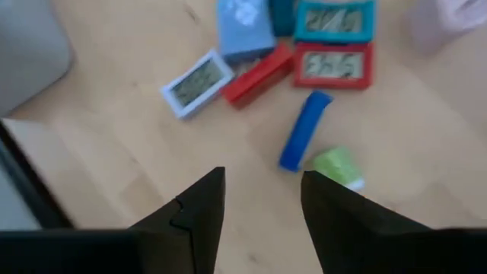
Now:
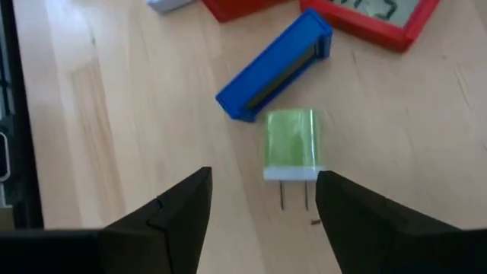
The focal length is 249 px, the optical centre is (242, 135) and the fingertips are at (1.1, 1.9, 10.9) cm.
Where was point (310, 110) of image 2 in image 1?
[338, 150]
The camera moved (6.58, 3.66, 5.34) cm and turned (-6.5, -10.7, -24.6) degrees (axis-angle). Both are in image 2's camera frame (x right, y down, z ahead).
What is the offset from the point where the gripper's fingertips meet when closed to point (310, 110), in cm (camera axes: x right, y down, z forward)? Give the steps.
Match in image 1: (338, 150)
Lens distortion: small
With the camera's turn undone = (338, 150) rotated by (6.5, 10.7, 24.6) degrees = (383, 175)
Shift in x = 383 − 310 = 73 px
Pixels from centre = 383 − 242 = 141 px
Depth = (focal length × move right − pixels from centre × move ahead) / shift = (249 × 6.58 − 141 × 5.34) / 73 = (1638.42 − 752.94) / 73 = 885.48 / 73 = 12.1 cm
Right of the camera = (x − centre x) × depth / focal length = (310 − 242) × 12.1 / 249 = 3.3 cm
Down from the camera = (y − centre y) × depth / focal length = (110 − 135) × 12.1 / 249 = -1.2 cm
Offset = (right, down, depth) − fingertips = (3.3, -1.2, 12.1) − (1.1, 1.9, 10.9) = (2.2, -3.1, 1.2) cm
Would the fingertips close on that exact spot? no
